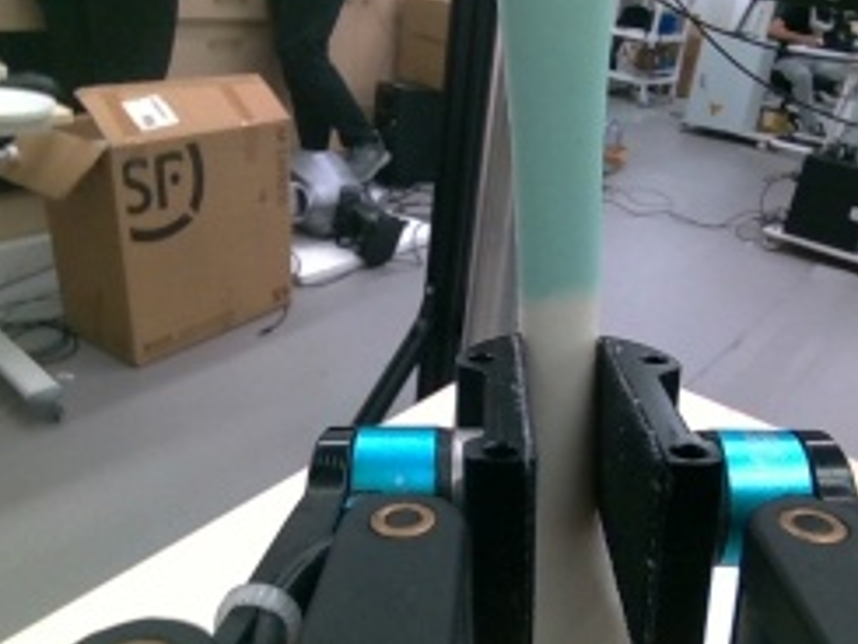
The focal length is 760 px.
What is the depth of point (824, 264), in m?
3.111
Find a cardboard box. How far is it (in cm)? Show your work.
Location: (159, 176)
Edge pixels: (114, 85), (230, 328)
Span in pixels = √((230 - 114)² + (328 - 85)²) = 269 px
Physical span ≈ 64.4 cm
Depth = focal length · physical span / span in pixels = 760 · 64.4 / 269 = 181.9 cm
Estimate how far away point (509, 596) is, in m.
0.079
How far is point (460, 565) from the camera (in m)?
0.063
